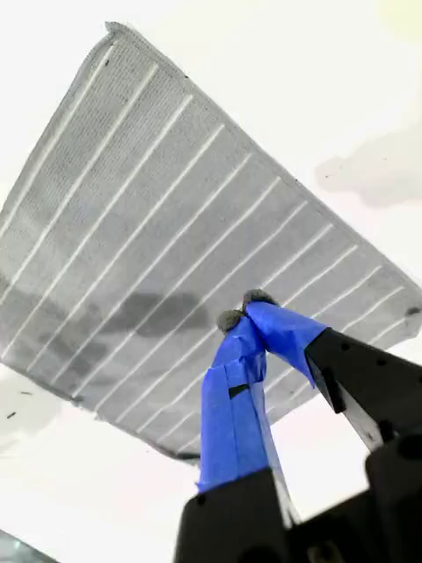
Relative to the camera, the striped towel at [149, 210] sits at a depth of 283 mm.
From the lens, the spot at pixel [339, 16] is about 214 mm away.
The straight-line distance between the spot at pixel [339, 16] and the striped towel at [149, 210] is 162 mm.
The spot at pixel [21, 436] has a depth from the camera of 413 mm.
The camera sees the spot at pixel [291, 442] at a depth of 370 mm.
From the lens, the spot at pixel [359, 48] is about 221 mm away.
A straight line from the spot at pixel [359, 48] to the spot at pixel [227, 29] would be 74 mm long.
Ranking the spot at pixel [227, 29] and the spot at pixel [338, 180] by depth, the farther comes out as the spot at pixel [338, 180].
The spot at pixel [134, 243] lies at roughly 297 mm from the camera.
